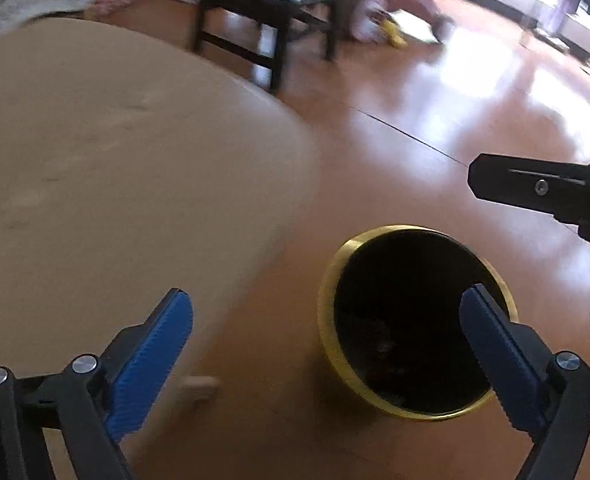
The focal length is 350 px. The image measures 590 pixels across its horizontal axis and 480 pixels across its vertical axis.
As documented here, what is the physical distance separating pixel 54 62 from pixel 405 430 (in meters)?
0.719

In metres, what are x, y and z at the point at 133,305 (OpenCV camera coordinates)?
(-0.077, 0.033, 0.154)

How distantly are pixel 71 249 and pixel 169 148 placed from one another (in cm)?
9.0

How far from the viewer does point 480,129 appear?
1030 mm

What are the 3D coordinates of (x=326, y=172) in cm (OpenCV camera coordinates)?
(7.6, -16.1, 83.4)

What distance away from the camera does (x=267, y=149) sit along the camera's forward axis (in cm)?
22.0

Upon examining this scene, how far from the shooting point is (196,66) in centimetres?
27.2

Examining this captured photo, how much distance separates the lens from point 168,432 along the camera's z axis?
49.3 cm

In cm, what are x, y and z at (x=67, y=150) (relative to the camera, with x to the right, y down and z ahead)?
(-16.0, -5.5, 20.2)

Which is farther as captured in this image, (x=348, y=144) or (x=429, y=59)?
(x=429, y=59)

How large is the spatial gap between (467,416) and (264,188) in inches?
23.63

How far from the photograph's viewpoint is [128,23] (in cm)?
122.2

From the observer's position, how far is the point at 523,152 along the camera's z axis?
99.8 cm

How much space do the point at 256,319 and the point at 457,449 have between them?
0.442 m

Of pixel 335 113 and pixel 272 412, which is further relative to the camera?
pixel 335 113

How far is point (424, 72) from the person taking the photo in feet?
3.944

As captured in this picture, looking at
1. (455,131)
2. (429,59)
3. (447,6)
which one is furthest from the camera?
(447,6)

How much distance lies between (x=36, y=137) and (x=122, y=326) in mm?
171

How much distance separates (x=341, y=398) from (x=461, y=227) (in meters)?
0.494

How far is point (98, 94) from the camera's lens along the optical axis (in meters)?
0.239

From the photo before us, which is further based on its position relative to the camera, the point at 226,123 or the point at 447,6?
the point at 447,6

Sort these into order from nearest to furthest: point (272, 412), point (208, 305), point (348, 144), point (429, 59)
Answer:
point (208, 305) < point (272, 412) < point (348, 144) < point (429, 59)

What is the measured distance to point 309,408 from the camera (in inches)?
21.43
